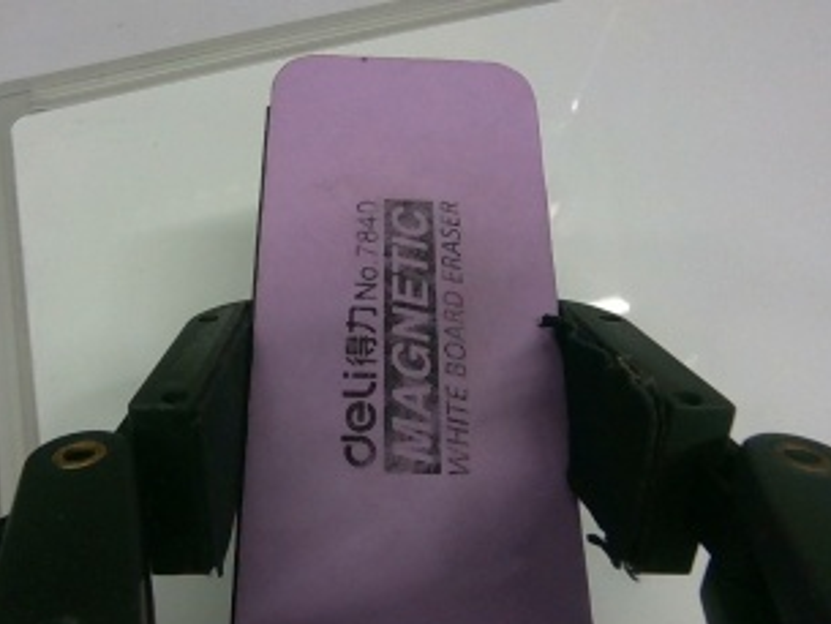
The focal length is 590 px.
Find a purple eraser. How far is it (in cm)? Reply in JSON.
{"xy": [412, 540], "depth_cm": 7.7}
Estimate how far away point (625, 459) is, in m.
0.07
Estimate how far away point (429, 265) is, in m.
0.09
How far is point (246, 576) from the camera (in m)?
0.08
